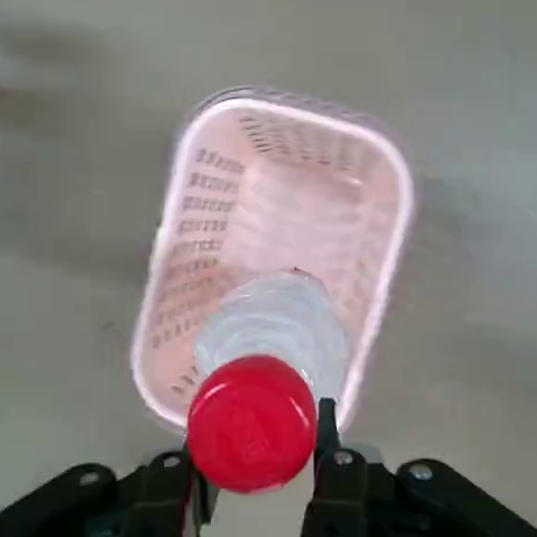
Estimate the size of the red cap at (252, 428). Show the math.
Physical size ~ 3.1 cm
Edge pixels: (252, 357), (252, 490)
Apparent size = 490 - 357 = 133 px
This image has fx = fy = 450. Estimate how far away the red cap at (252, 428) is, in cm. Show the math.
Depth = focal length * physical size / apparent size = 450 * 3.1 / 133 = 10.5 cm
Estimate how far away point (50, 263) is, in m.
0.571
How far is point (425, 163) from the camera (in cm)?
51.1
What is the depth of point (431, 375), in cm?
53.6
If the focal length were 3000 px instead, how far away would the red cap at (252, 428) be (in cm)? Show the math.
Depth = focal length * physical size / apparent size = 3000 * 3.1 / 133 = 69.9 cm
